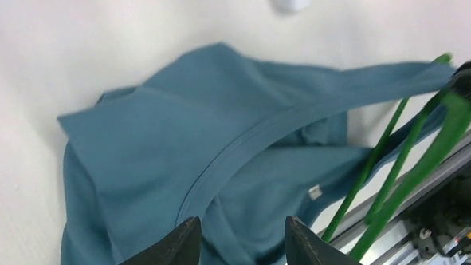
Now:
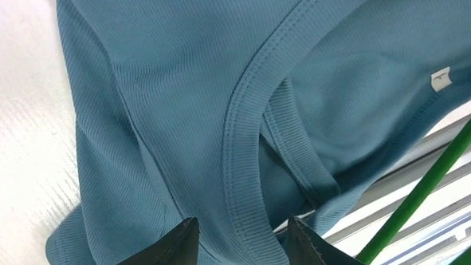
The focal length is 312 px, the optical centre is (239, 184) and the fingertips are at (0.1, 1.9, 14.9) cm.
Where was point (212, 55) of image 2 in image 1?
[167, 185]
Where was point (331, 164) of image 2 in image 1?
[251, 252]
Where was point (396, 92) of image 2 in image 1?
[288, 202]
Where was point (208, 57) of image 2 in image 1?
[164, 186]
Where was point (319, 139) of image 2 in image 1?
[241, 235]
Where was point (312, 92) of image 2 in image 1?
[233, 205]
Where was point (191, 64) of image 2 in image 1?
[153, 191]
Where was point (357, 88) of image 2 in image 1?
[262, 200]
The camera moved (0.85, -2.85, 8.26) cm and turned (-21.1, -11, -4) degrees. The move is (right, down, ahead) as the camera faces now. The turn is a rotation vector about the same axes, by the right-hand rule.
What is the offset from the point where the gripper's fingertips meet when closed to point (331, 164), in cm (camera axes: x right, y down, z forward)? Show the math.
Same point in image 1: (251, 252)
Lens distortion: small
Corrected for the turn = (251, 252) rotated by (21.1, 11, 4) degrees = (312, 138)
Shift in y = 138 - 164 = -26 px
Pixels from centre = 138 - 184 = -46 px
Depth = (focal length * move down - pixels from centre * move ahead) / shift = (312 * (-2.85) - (-46) * 8.26) / (-26) = (-889.2 - (-379.96)) / (-26) = -509.24 / (-26) = 19.6 cm
Right of the camera = (x - centre x) * depth / focal length = (331 - 239) * 19.6 / 312 = 5.8 cm
Down from the camera = (y - centre y) * depth / focal length = (164 - 184) * 19.6 / 312 = -1.3 cm
Offset = (right, down, depth) - fingertips = (5.8, -1.3, 19.6) - (0.1, 1.9, 14.9) = (5.7, -3.2, 4.7) cm
If I closed now, would that point be between the fingertips? no
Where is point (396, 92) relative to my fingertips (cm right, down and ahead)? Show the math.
Same point in image 1: (288, 202)
Lens distortion: small
Corrected for the turn = (288, 202) rotated by (21.1, 11, 4) degrees = (359, 88)
Shift in x = 359 - 396 = -37 px
Pixels from centre = 359 - 239 = 120 px
Depth = (focal length * move right - pixels from centre * move ahead) / shift = (312 * 0.85 - 120 * 8.26) / (-37) = (265.2 - 991.2) / (-37) = -726 / (-37) = 19.6 cm
Right of the camera = (x - centre x) * depth / focal length = (396 - 239) * 19.6 / 312 = 9.9 cm
Down from the camera = (y - centre y) * depth / focal length = (92 - 184) * 19.6 / 312 = -5.8 cm
Offset = (right, down, depth) - fingertips = (9.9, -5.8, 19.6) - (0.1, 1.9, 14.9) = (9.8, -7.7, 4.7) cm
If I closed now, would that point be between the fingertips? no
